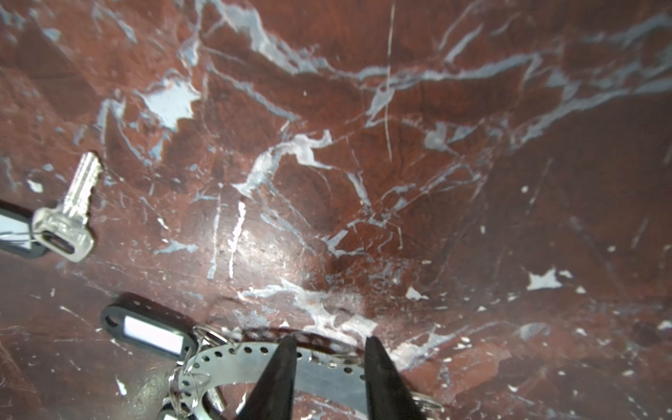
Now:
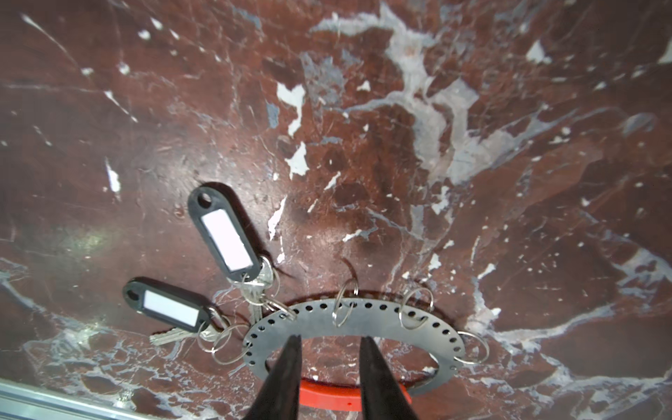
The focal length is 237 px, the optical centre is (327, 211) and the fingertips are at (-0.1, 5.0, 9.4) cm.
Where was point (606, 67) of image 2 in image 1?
[479, 296]
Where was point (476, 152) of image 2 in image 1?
[391, 358]
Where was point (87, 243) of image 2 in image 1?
out of view
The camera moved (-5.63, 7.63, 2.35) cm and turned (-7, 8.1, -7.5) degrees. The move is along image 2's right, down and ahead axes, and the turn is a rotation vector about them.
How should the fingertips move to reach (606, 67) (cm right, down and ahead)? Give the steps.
Match in image 1: (479, 296)
Lens distortion: small
Without the rotation = (479, 296) rotated by (7, -8.1, 7.5) degrees = (422, 275)
Shift in y = 275 − 67 = 208 px
Pixels from centre = 275 − 211 = 64 px
Depth = (focal length × move down − pixels from centre × move ahead) ÷ shift = (237 × 7.63 − 64 × 2.35) ÷ 208 = (1808.31 − 150.4) ÷ 208 = 1657.91 ÷ 208 = 8.0 cm
Right of the camera ≈ 9.4 cm
Down from the camera ≈ -4.6 cm
From the fingertips = (right, down, depth) − fingertips = (9.4, -4.6, 8.0) − (-0.1, 5.0, 9.4) = (9.5, -9.6, -1.4) cm
Is that point where the fingertips would close? no
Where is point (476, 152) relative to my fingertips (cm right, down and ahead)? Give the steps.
Match in image 1: (391, 358)
Lens distortion: small
Without the rotation = (391, 358) rotated by (7, -8.1, 7.5) degrees = (337, 322)
Shift in y = 322 − 152 = 170 px
Pixels from centre = 322 − 211 = 111 px
Depth = (focal length × move down − pixels from centre × move ahead) ÷ shift = (237 × 7.63 − 111 × 2.35) ÷ 170 = (1808.31 − 260.85) ÷ 170 = 1547.46 ÷ 170 = 9.1 cm
Right of the camera ≈ 5.8 cm
Down from the camera ≈ -2.1 cm
From the fingertips = (right, down, depth) − fingertips = (5.8, -2.1, 9.1) − (-0.1, 5.0, 9.4) = (5.9, -7.1, -0.3) cm
Is that point where the fingertips would close? no
